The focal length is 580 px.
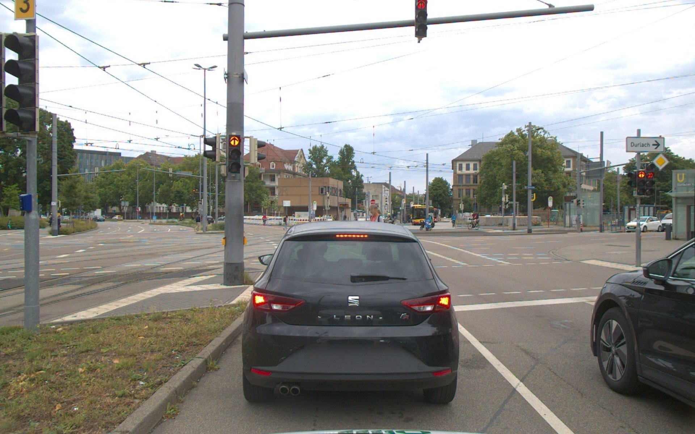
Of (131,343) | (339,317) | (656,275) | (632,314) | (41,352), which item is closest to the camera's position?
(339,317)

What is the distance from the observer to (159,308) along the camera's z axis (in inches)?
364

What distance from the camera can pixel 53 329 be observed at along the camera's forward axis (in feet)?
24.1

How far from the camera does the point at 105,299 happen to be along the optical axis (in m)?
11.0

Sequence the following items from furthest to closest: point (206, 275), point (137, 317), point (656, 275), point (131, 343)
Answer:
1. point (206, 275)
2. point (137, 317)
3. point (131, 343)
4. point (656, 275)

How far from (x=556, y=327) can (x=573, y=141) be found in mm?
28010

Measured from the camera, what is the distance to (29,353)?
615 centimetres

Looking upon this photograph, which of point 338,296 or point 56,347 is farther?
point 56,347

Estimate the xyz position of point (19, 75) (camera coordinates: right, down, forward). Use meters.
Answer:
(-3.88, -1.53, 6.78)

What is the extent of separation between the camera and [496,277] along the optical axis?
15688mm

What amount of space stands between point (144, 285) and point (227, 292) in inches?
111

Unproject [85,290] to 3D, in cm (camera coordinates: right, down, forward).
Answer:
(-579, 158, 1264)

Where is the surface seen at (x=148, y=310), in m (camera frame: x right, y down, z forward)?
(-3.19, 1.44, 9.13)

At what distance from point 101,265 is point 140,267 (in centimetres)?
213

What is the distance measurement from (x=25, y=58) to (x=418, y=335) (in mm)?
5772

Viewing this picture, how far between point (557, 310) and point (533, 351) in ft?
11.7

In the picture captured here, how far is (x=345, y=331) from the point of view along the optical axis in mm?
4117

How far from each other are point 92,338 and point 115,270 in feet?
37.4

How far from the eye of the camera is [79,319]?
8629 mm

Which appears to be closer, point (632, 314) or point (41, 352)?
point (632, 314)

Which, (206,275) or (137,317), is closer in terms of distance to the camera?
(137,317)

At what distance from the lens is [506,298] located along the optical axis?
1146 cm

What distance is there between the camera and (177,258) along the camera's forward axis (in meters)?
22.8
